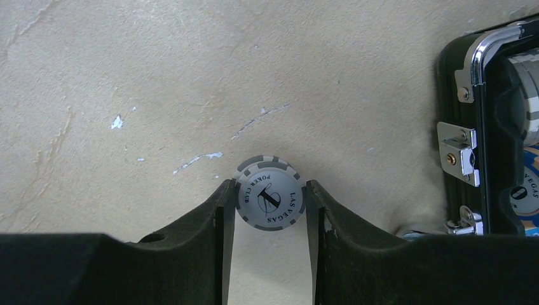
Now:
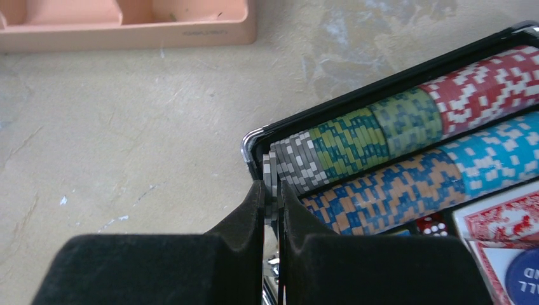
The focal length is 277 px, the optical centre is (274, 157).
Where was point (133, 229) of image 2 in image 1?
[229, 172]
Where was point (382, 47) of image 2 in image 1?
out of view
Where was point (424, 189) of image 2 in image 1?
out of view
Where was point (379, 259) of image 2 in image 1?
on the gripper
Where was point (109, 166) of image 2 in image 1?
[195, 73]
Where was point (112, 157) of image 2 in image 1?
[202, 58]
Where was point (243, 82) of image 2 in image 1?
out of view
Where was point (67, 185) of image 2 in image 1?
[123, 98]
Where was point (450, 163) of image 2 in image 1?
out of view
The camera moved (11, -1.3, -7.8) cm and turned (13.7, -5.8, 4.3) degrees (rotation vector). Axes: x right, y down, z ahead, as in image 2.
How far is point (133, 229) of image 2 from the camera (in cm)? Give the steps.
Match in image 1: (229, 172)
Lens distortion: small
With the camera's turn undone = (229, 172) rotated by (-13.7, 5.8, -4.3) degrees = (260, 243)
Disparity in x = 260 - 133 = 127 px
Pixels from centre = 260 - 274 = -14 px
Depth = (focal length * move right - pixels from centre * move ahead) / disparity = (277 * 11 - (-14) * (-7.8)) / 127 = (3047 - 109.2) / 127 = 2937.8 / 127 = 23.1 cm
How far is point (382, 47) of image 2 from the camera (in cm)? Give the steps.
Match in image 1: out of view, so can't triangulate
Depth ~ 20.9 cm
